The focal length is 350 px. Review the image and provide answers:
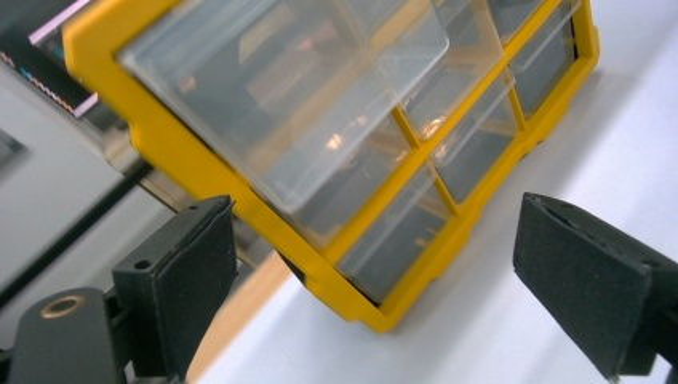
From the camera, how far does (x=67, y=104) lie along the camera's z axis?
1256 mm

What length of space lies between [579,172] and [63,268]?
4.970ft

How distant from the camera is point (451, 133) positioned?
11.71 inches

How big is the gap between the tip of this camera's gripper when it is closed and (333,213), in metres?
0.148

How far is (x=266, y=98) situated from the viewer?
0.191 metres

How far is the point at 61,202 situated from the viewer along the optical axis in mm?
1149

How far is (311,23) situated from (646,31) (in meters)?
0.424

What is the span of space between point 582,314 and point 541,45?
0.330m

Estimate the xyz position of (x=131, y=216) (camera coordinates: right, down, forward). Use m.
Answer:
(-0.771, 0.092, 1.281)

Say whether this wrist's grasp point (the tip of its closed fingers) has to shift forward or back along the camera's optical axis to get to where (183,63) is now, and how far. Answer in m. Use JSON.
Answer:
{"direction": "forward", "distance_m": 0.052}

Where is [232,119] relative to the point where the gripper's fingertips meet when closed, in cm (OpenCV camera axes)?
(-6.7, -4.6, 7.2)

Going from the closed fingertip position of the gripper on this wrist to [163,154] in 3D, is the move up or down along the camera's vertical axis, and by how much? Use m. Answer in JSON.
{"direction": "up", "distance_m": 0.027}

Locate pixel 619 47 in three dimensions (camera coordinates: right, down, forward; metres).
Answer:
(0.324, -0.168, 0.398)

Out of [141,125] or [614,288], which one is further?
[141,125]

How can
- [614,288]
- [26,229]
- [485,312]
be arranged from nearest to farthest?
[614,288] < [485,312] < [26,229]

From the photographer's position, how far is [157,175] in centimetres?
129.2

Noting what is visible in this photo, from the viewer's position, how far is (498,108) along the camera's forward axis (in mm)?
332

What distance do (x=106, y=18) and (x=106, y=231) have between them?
1.345m

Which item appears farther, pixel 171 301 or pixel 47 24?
pixel 47 24

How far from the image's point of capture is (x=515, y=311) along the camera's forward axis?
27.7 cm

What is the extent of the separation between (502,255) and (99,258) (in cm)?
140.9

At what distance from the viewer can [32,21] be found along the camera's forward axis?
1137 mm

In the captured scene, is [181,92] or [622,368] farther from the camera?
[181,92]

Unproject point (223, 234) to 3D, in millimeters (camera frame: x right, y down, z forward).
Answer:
(-30, 11, 89)

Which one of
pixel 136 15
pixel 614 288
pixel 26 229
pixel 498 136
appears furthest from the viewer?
pixel 26 229

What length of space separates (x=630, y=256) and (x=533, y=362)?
0.233 meters

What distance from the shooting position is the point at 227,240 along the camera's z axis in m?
0.091
